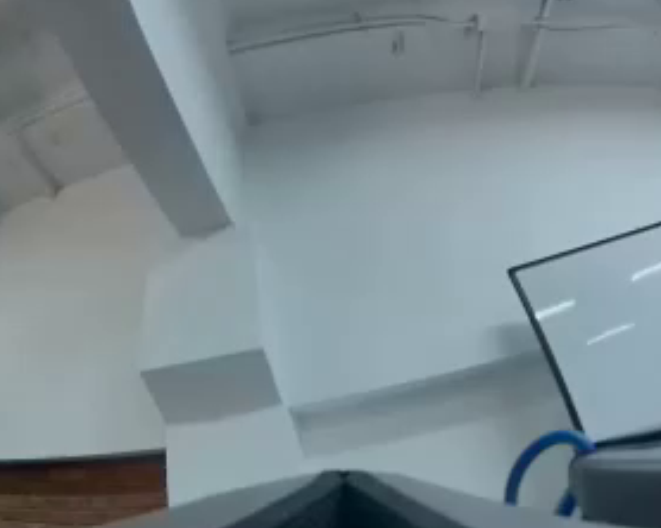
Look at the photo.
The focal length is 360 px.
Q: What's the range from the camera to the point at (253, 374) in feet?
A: Around 3.3 ft.
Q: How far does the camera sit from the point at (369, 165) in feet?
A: Around 5.5 ft.
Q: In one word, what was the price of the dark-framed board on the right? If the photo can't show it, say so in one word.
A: Unknown
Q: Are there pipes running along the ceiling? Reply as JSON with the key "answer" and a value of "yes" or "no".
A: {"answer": "yes"}
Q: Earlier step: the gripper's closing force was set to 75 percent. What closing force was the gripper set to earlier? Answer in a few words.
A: 75 percent
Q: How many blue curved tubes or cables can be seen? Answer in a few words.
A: Just one.
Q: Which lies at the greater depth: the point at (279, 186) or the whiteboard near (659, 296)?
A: The point at (279, 186).
